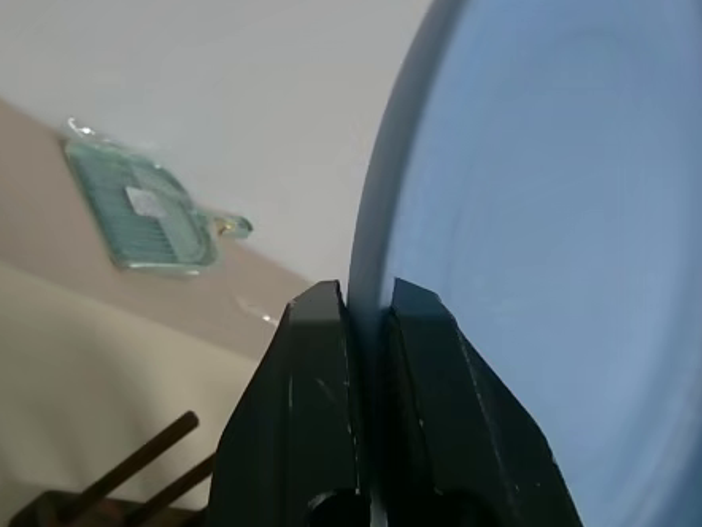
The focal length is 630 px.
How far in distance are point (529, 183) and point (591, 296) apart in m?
0.047

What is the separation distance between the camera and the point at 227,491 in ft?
0.199

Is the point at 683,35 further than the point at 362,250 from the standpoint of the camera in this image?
Yes

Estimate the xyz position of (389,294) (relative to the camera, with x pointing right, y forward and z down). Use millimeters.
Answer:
(5, 82, 4)

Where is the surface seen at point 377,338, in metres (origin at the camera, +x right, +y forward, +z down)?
(0.003, 0.082, 0.010)

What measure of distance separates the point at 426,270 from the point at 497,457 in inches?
2.19

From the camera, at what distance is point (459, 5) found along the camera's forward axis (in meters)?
0.085

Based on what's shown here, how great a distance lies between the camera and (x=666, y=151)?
0.177 m

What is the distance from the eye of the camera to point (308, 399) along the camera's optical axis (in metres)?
0.068

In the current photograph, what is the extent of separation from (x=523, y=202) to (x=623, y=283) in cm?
6.0

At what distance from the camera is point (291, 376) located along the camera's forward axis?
2.79 inches

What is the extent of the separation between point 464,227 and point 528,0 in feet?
0.153

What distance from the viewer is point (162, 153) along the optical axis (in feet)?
2.000

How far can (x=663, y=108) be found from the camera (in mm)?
170

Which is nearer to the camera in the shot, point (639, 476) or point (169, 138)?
point (639, 476)

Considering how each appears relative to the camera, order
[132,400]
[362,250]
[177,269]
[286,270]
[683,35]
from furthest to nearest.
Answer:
1. [286,270]
2. [177,269]
3. [132,400]
4. [683,35]
5. [362,250]

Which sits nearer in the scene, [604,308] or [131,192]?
[604,308]

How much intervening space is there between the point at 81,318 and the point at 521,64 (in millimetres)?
342

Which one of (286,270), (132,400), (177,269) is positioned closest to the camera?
(132,400)

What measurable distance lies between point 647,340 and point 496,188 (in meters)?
0.097

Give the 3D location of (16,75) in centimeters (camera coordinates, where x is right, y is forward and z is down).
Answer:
(-27.5, 48.3, -15.5)

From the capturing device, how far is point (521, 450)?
6.7 centimetres

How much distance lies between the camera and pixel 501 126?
0.416ft
